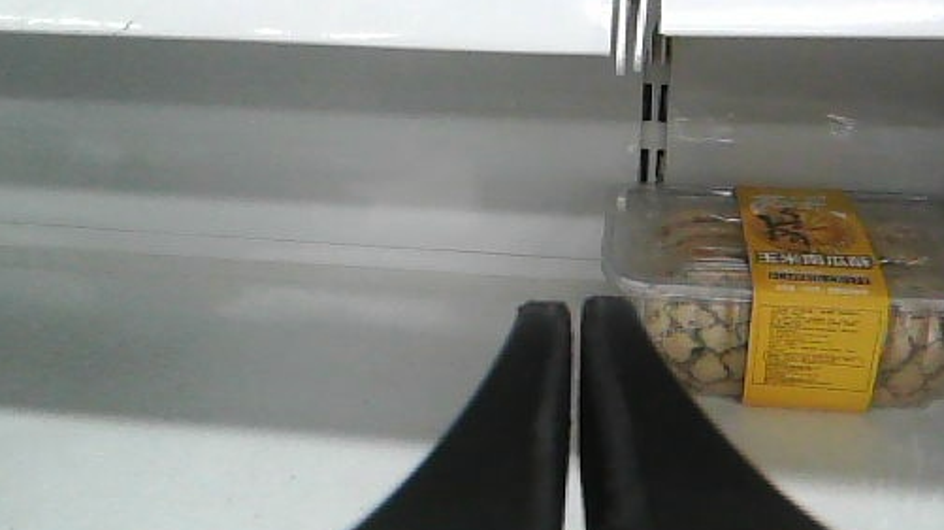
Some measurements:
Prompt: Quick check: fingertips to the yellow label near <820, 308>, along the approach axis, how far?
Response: That'd be 0.342 meters.

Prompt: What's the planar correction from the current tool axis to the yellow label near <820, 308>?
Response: The sideways and vertical offset from the gripper's axis to the yellow label near <820, 308> is 0.140 meters to the right and 0.204 meters down.

